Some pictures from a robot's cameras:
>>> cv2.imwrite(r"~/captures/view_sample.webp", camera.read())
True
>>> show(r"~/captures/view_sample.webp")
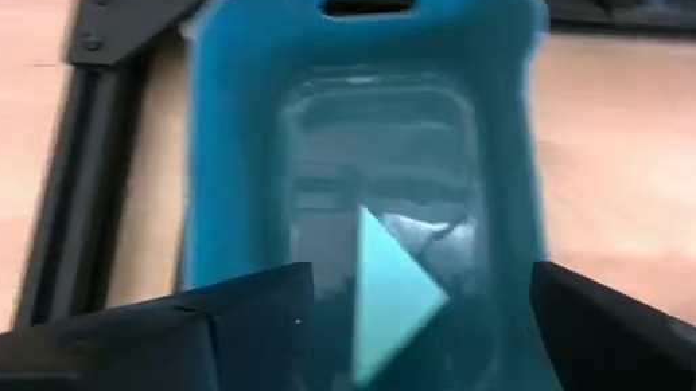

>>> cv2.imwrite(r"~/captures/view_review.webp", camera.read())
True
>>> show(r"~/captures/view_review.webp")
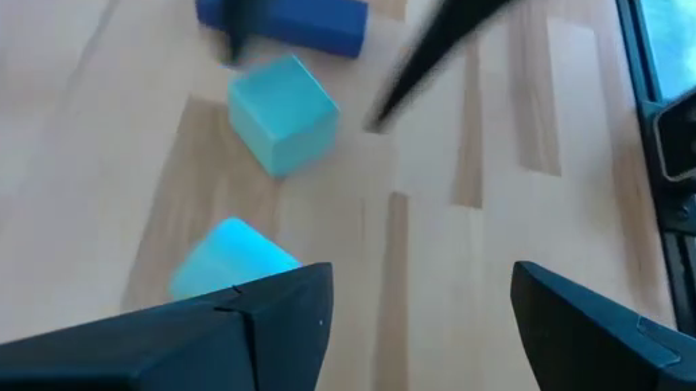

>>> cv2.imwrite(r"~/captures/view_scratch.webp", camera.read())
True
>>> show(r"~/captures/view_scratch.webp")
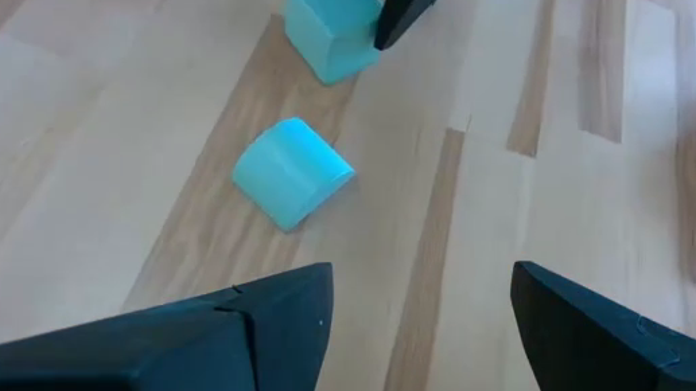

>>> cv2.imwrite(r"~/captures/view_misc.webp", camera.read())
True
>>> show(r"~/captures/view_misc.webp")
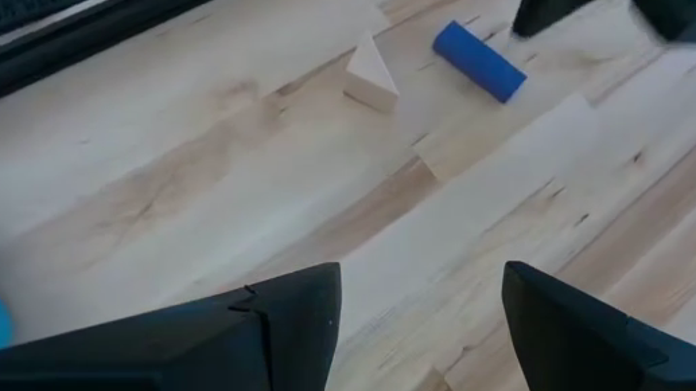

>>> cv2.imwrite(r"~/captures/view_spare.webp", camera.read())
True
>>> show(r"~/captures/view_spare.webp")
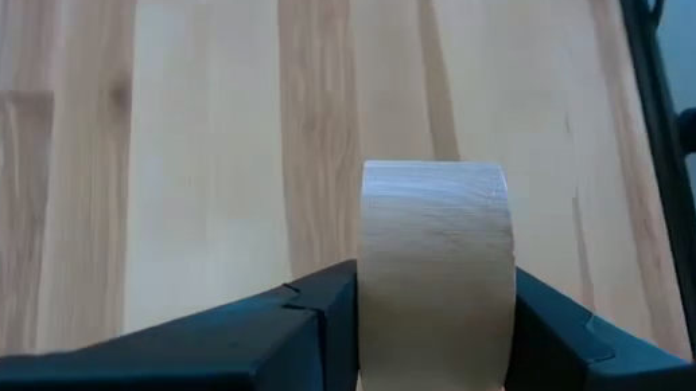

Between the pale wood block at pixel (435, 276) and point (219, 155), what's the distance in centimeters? about 20.7 cm
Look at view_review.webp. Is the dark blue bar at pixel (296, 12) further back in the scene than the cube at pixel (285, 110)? yes
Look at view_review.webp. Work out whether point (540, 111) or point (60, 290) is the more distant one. point (540, 111)
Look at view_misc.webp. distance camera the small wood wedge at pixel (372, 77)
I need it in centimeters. about 30.9 cm
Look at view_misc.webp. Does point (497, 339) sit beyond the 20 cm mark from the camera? yes
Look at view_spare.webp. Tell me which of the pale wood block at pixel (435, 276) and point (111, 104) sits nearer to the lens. the pale wood block at pixel (435, 276)
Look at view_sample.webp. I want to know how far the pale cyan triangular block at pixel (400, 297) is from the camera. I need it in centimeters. about 15.4 cm
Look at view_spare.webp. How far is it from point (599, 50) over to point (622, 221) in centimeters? about 11.8 cm
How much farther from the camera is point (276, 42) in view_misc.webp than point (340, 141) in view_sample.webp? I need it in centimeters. 16.3 cm
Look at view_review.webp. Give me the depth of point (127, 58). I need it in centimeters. about 19.6 cm
